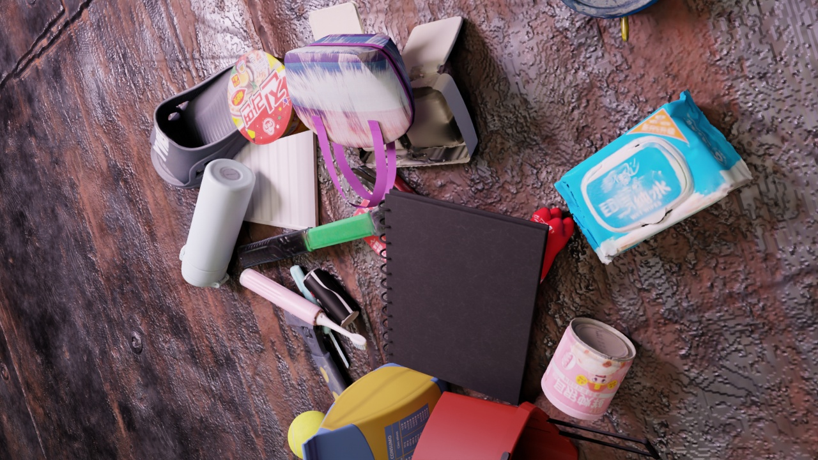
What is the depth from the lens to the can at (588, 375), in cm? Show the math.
Edges: (610, 325), (566, 414)
Real size across the line of sight ≈ 9.6 cm
Size in pixels = √((610 - 566)² + (414 - 325)²) = 99 px
Focal length ≈ 590 px
Depth = focal length × real size / size in pixels = 590 × 9.6 / 99 = 57.2 cm
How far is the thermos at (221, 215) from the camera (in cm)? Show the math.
Edges: (234, 159), (196, 286)
Real size across the line of sight ≈ 18.6 cm
Size in pixels = √((234 - 196)² + (286 - 159)²) = 133 px
Depth = focal length × real size / size in pixels = 590 × 18.6 / 133 = 82.5 cm
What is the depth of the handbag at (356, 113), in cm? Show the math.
Edges: (359, 34), (359, 208)
Real size across the line of sight ≈ 17.3 cm
Size in pixels = 208 - 34 = 174 px
Depth = focal length × real size / size in pixels = 590 × 17.3 / 174 = 58.7 cm
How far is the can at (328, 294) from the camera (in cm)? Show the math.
Edges: (309, 271), (353, 321)
Real size across the line of sight ≈ 8.6 cm
Size in pixels = √((353 - 309)² + (321 - 271)²) = 67 px
Depth = focal length × real size / size in pixels = 590 × 8.6 / 67 = 75.7 cm
